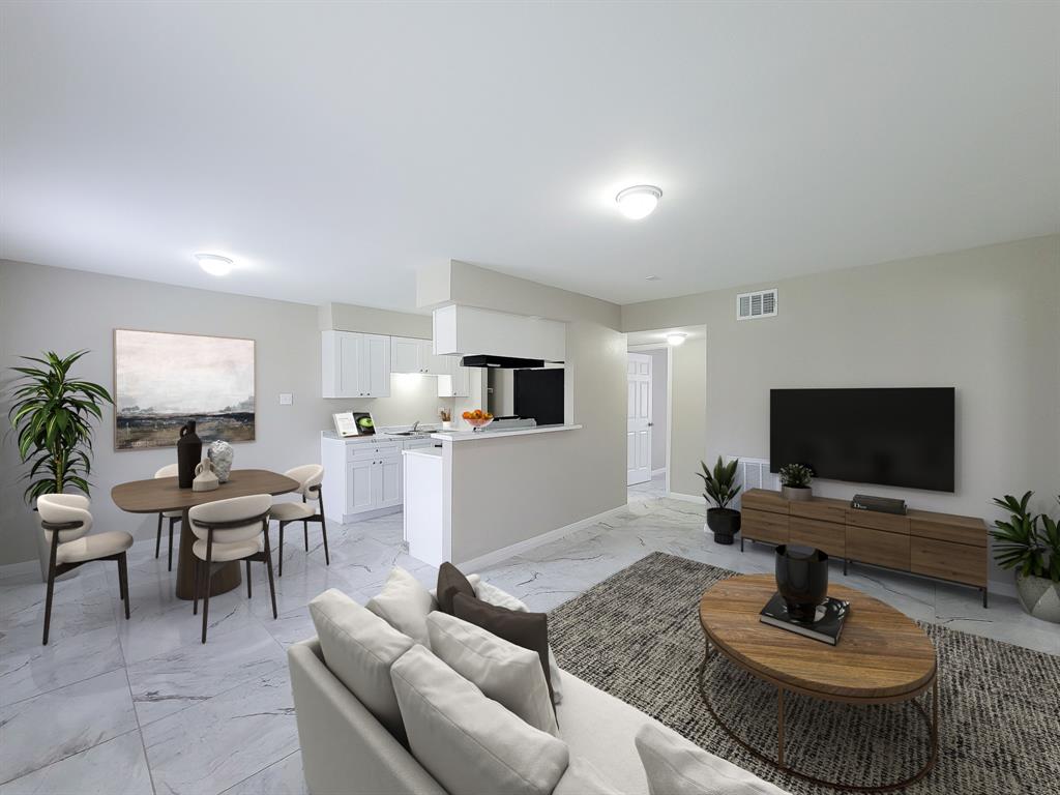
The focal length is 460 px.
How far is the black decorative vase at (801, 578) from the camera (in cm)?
202.5
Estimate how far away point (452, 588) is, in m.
1.728
